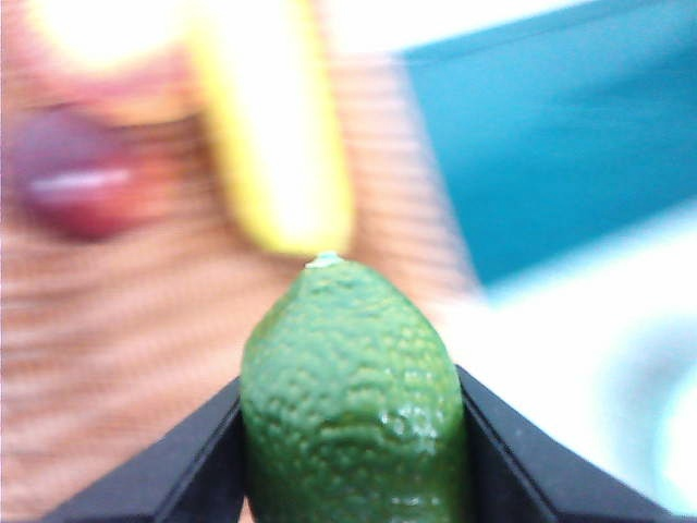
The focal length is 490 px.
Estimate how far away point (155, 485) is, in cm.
7.4
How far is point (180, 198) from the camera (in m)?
0.265
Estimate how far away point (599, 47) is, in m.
0.329
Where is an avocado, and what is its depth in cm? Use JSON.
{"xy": [351, 398], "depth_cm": 8.3}
